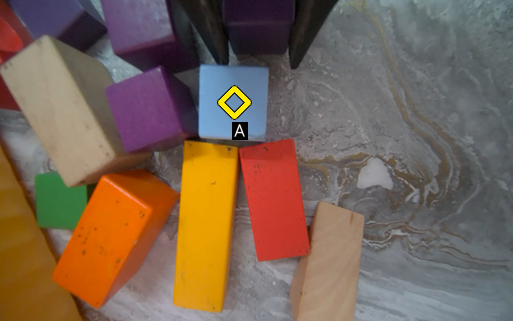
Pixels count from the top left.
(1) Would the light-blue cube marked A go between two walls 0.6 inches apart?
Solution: no
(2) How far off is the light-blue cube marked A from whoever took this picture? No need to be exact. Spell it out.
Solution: three inches
